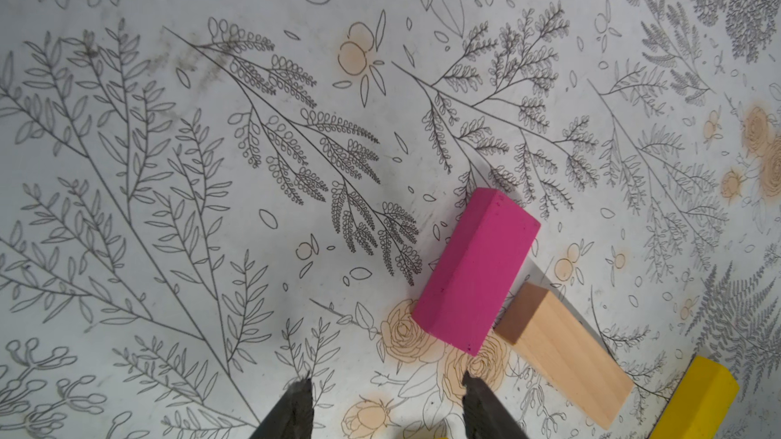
Would the gripper have to move left or right to meet the tan wood block at (x=540, y=327)? Answer: Right!
what's the side-to-side gap from the fingers to the long yellow block at (x=701, y=400) Answer: For the long yellow block at (x=701, y=400): 20.6 cm right.
What three-part shift, in the hand's frame, reaches the pink block at (x=484, y=254)? Answer: Travel 4.2 cm right, 2.4 cm up and 3.9 cm forward.
